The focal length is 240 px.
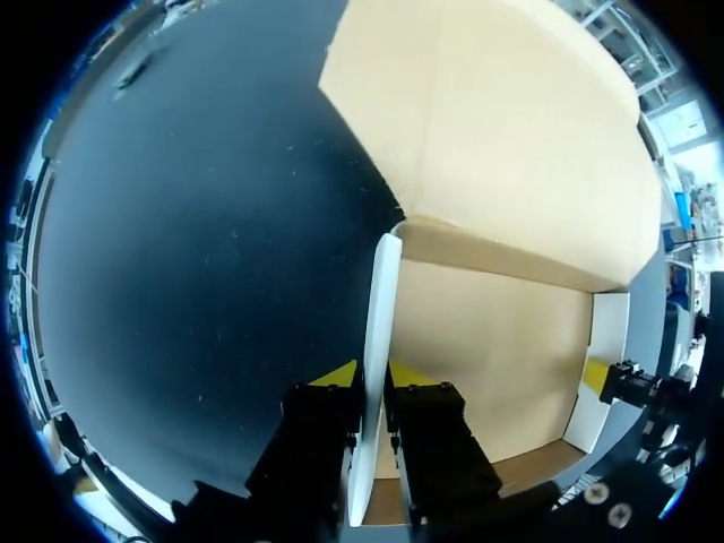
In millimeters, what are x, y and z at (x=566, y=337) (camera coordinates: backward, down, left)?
(-134, 44, -148)

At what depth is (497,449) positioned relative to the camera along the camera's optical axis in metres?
0.120

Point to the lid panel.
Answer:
[498,126]

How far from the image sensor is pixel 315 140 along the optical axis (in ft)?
0.378

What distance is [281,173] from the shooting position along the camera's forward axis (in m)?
0.112

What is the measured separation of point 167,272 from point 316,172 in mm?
104

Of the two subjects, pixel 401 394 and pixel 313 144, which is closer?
pixel 401 394

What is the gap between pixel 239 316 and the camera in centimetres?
10.6

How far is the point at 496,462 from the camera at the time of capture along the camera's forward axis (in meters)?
0.120

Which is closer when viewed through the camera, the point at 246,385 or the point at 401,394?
the point at 401,394

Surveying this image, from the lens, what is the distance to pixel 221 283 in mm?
105

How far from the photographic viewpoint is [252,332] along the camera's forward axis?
0.107m

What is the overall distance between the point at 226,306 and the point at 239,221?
0.044m

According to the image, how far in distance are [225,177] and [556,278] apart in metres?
0.212

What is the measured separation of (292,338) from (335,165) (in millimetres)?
92

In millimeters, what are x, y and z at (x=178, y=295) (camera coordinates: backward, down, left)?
(-101, 9, 110)

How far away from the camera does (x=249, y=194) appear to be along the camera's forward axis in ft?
0.358
